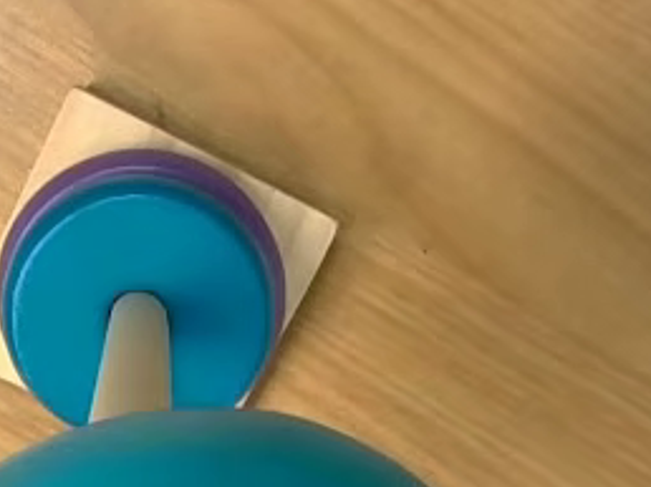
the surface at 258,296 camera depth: 24 centimeters
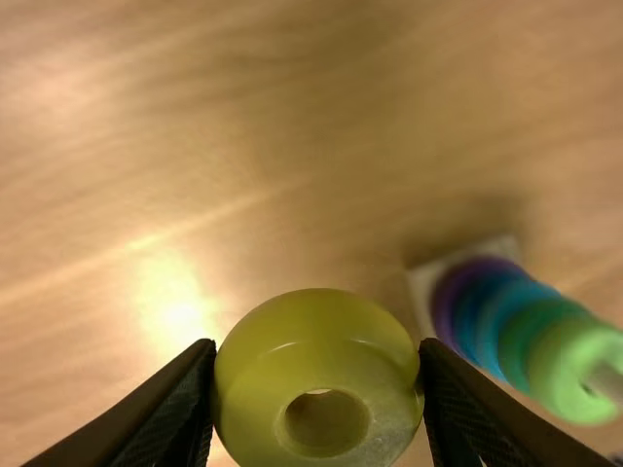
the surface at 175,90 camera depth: 23 centimeters
